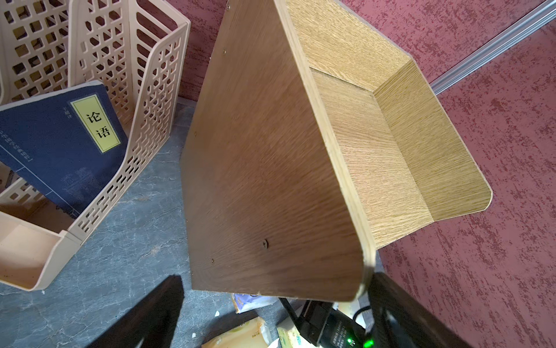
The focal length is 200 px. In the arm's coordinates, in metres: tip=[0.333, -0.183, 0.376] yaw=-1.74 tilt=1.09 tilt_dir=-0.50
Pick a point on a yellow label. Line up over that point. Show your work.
Yellow label: at (87, 106)
Spot straight below the gripper: (173, 290)
Error right in the picture: about -0.180 m
Error up in the picture: about 0.207 m
Picture right, in the arm's axes = (cos(yaw), sin(yaw)) = (cos(-1.74), sin(-1.74)) = (-0.168, -0.986)
Picture up, in the arm's axes = (-sin(yaw), cos(yaw)) = (0.986, -0.168)
Move = error right * picture right + error up * picture up = -0.180 * (-0.168, -0.986) + 0.207 * (0.986, -0.168) = (0.234, 0.143) m
Goal = tip + move = (0.333, -0.183) + (0.234, 0.143) = (0.567, -0.040) m
Length of the move = sqrt(0.234^2 + 0.143^2) = 0.274 m
Lined up already (within 0.02 m)? 0.274 >= 0.02, so no
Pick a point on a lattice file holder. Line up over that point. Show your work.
Lattice file holder: at (128, 36)
Spot straight below the gripper: (173, 290)
Error right in the picture: about -0.165 m
Error up in the picture: about 0.310 m
Picture right, in the arm's axes = (cos(yaw), sin(yaw)) = (cos(-1.74), sin(-1.74)) = (-0.168, -0.986)
Picture up, in the arm's axes = (-sin(yaw), cos(yaw)) = (0.986, -0.168)
Move = error right * picture right + error up * picture up = -0.165 * (-0.168, -0.986) + 0.310 * (0.986, -0.168) = (0.333, 0.111) m
Goal = tip + move = (0.333, -0.183) + (0.333, 0.111) = (0.666, -0.072) m
Length of the move = sqrt(0.333^2 + 0.111^2) = 0.351 m
Lined up already (within 0.02 m)? 0.351 >= 0.02, so no
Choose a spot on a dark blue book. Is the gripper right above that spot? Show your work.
Dark blue book: at (62, 135)
Spot straight below the gripper: (173, 290)
Error right in the picture: about -0.197 m
Error up in the picture: about 0.170 m
Picture right, in the arm's axes = (cos(yaw), sin(yaw)) = (cos(-1.74), sin(-1.74)) = (-0.168, -0.986)
Picture up, in the arm's axes = (-sin(yaw), cos(yaw)) = (0.986, -0.168)
Move = error right * picture right + error up * picture up = -0.197 * (-0.168, -0.986) + 0.170 * (0.986, -0.168) = (0.201, 0.166) m
Goal = tip + move = (0.333, -0.183) + (0.201, 0.166) = (0.534, -0.017) m
Length of the move = sqrt(0.201^2 + 0.166^2) = 0.261 m
Lined up (within 0.02 m)? 0.261 >= 0.02, so no
